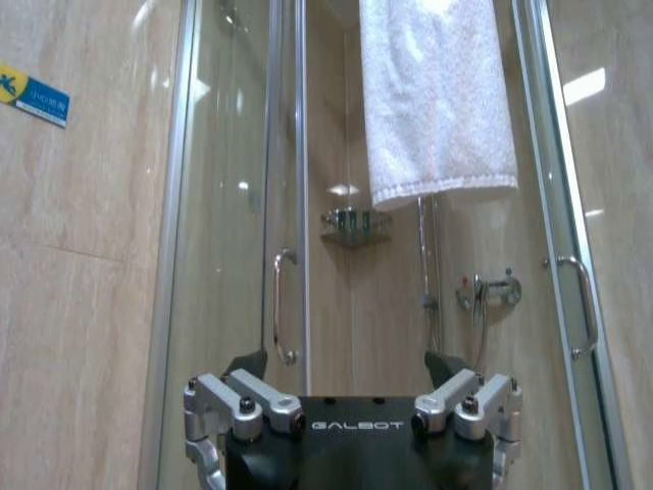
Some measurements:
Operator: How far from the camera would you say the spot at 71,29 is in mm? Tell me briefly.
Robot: About 758mm.
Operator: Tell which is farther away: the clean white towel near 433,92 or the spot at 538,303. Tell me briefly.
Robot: The spot at 538,303 is more distant.
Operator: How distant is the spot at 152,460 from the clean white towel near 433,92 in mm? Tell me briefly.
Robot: Roughly 783mm in a straight line.
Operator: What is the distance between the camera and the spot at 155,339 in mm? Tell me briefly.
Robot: The camera is 784mm from the spot at 155,339.
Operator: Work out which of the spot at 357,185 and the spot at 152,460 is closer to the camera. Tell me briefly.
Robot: Closer: the spot at 152,460
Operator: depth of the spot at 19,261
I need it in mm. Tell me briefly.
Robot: Somewhere near 633mm.
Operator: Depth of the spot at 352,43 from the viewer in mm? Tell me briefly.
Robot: The depth is 1674mm.
